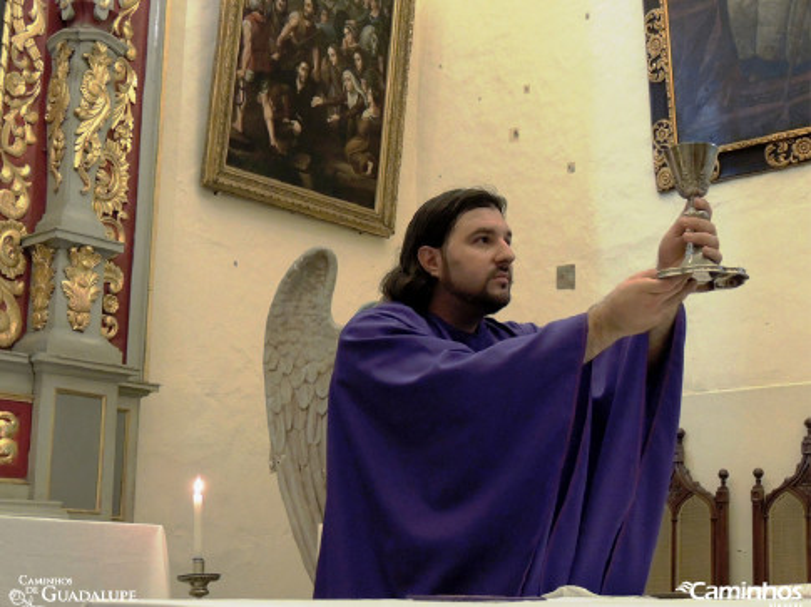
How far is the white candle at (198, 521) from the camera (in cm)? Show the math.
Endpoints: (198, 475), (198, 557)
Actual size ~ 26.1 cm
Size in the image = 557 - 475 = 82 px
Focal length ~ 1140 px
Depth = focal length * actual size / size in the image = 1140 * 26.1 / 82 = 362.9 cm
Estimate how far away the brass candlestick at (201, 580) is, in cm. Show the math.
Endpoints: (179, 574), (204, 597)
Actual size ~ 10.3 cm
Size in the image = sqrt((204 - 179)**2 + (597 - 574)**2) = 34 px
Depth = focal length * actual size / size in the image = 1140 * 10.3 / 34 = 345.4 cm
